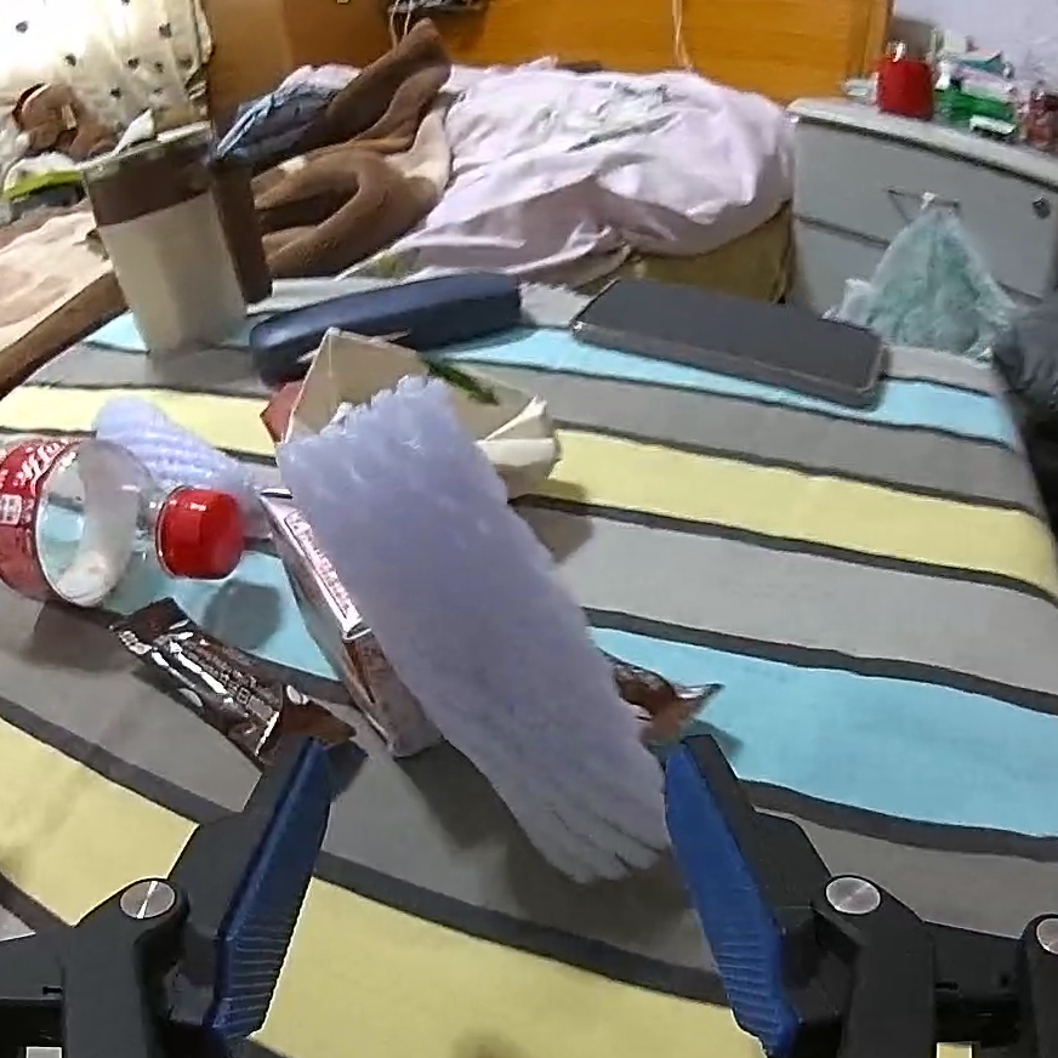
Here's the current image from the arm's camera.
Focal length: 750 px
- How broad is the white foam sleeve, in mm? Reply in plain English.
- The estimated width of the white foam sleeve is 37 millimeters.
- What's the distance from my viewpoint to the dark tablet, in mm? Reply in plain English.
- Measured from the camera, the dark tablet is 348 millimeters away.
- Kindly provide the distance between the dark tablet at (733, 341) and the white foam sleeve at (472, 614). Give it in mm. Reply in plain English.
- The estimated distance from the white foam sleeve to the dark tablet is 273 millimeters.
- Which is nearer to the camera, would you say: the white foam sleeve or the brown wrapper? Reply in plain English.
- Of the two, the white foam sleeve and the brown wrapper, the one nearest the camera is the white foam sleeve.
